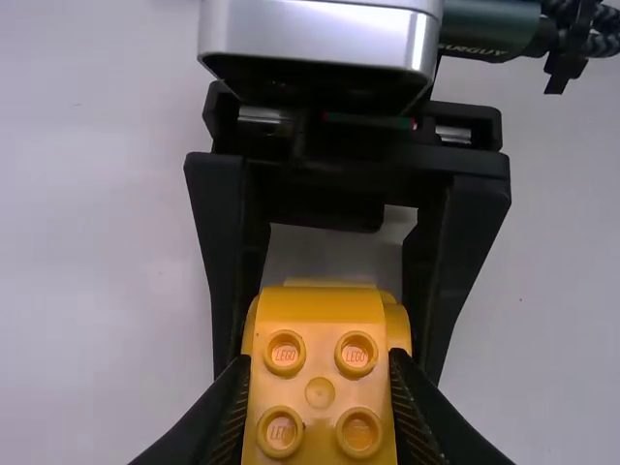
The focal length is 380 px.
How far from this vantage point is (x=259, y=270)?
0.149m

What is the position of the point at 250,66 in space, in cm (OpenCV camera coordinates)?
(-1.3, -3.2, 7.0)

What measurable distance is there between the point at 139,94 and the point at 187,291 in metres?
0.166

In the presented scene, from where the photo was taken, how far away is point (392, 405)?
0.082m

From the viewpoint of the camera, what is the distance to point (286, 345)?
0.285 feet

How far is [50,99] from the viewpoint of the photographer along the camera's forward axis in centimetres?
25.5

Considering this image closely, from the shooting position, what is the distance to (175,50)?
0.295 m

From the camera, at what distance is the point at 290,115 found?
0.122 m

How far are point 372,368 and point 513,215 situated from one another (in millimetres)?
149

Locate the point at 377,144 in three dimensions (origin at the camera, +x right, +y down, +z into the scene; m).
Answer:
(0.018, -0.028, 0.115)

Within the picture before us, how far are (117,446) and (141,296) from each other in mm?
59

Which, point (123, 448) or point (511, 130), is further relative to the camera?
point (511, 130)

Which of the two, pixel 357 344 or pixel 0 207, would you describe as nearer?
pixel 357 344

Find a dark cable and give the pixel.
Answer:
[581,28]

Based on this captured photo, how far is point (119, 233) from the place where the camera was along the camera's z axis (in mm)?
186

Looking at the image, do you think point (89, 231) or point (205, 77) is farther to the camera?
point (205, 77)

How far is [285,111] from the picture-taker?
122 millimetres

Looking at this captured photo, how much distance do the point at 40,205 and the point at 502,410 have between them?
23.6 centimetres

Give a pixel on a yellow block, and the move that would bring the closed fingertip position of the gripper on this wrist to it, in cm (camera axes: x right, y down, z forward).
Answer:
[320,373], offset (0.0, -0.4, -1.1)
